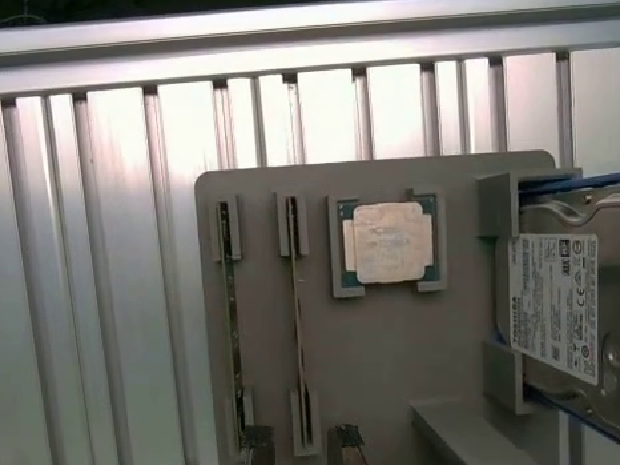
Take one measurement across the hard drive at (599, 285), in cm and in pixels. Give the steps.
Real span: about 10.2 cm
Endpoints: (599, 183), (599, 428)
Span in pixels = 428 - 183 = 245 px
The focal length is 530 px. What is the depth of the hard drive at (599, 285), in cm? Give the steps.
Distance from the camera = focal length * real span / span in pixels = 530 * 10.2 / 245 = 22.1 cm
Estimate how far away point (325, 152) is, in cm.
30.2
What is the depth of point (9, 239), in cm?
30.1
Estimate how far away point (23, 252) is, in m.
0.302
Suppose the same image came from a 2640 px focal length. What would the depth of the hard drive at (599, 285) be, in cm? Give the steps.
Distance from the camera = focal length * real span / span in pixels = 2640 * 10.2 / 245 = 109.9 cm
